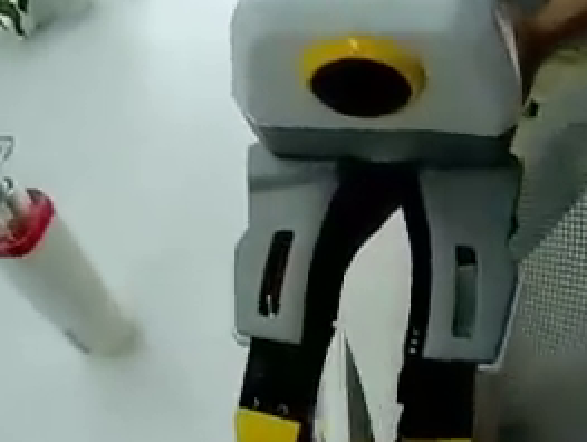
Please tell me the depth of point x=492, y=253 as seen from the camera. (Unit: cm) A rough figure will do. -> 13 cm
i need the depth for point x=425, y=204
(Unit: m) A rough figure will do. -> 0.14 m
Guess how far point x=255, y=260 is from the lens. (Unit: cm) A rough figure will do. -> 15 cm
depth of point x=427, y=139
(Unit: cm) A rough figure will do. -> 13 cm
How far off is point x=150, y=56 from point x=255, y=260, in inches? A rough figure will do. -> 22 in
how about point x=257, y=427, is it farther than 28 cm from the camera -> No
